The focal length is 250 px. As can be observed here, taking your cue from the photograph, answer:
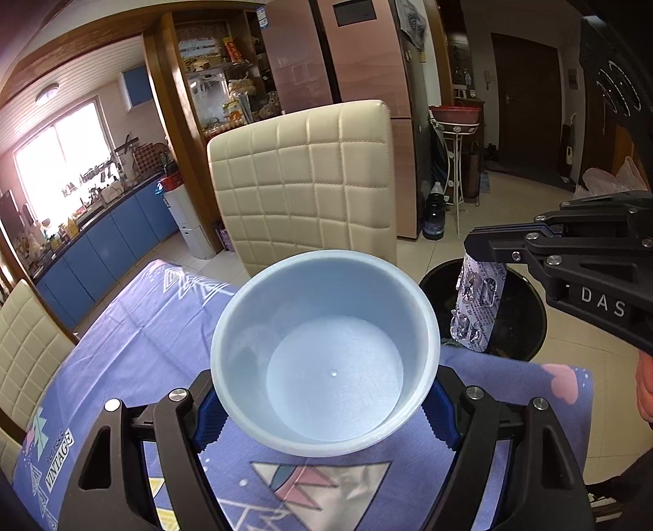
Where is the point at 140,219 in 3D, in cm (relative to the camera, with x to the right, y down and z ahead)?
(-213.3, -66.1, 223.3)

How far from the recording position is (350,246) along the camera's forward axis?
42.0 centimetres

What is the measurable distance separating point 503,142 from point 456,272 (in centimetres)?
367.9

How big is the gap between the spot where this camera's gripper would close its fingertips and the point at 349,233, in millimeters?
297

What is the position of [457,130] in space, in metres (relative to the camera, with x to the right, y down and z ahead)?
(0.764, -0.855, 1.132)

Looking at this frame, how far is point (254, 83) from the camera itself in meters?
1.582

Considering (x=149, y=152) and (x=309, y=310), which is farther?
(x=149, y=152)

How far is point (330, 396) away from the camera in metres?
0.106

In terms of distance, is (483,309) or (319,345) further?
(483,309)

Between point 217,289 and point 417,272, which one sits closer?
point 217,289

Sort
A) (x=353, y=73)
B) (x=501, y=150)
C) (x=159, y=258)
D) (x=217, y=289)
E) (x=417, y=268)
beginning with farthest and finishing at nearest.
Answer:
(x=501, y=150), (x=159, y=258), (x=417, y=268), (x=353, y=73), (x=217, y=289)

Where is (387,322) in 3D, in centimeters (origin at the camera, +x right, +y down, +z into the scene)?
(2.8, 2.1, 11.1)

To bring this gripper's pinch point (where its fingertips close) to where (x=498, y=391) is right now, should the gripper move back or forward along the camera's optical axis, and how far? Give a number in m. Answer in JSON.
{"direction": "forward", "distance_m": 0.034}

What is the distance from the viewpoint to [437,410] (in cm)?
7.6

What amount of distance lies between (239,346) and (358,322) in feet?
0.189

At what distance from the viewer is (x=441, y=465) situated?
13.4 centimetres

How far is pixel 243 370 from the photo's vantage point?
0.100 metres

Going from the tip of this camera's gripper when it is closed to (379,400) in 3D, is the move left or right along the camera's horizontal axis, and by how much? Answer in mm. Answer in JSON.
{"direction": "right", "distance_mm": 23}

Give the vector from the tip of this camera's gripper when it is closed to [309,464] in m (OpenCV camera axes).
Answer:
(-0.014, 0.112, 0.027)

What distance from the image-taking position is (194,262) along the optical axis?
2.018 metres

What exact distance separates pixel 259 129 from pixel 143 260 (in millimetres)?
2824

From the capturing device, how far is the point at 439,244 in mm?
1492

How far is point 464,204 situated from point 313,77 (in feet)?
5.027

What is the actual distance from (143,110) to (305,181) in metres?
3.579

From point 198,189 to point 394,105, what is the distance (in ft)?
4.875

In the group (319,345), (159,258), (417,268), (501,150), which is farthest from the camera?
(501,150)

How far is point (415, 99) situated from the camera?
1.073m
